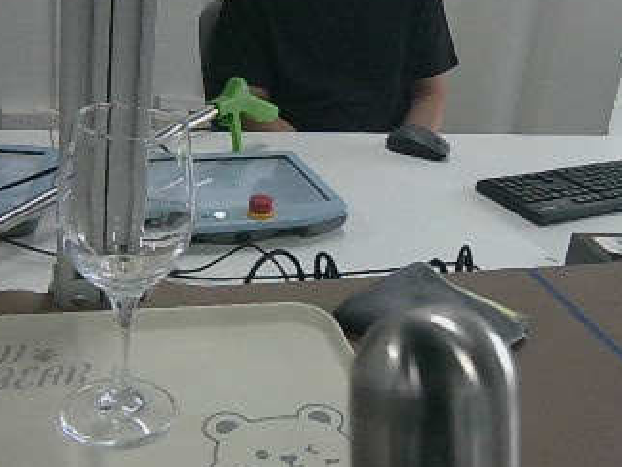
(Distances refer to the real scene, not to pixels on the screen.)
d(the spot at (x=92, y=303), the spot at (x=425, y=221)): 60.9 cm
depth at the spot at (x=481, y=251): 112.9 cm
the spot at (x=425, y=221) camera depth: 120.3 cm
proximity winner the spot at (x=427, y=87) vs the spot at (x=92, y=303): The spot at (x=92, y=303)
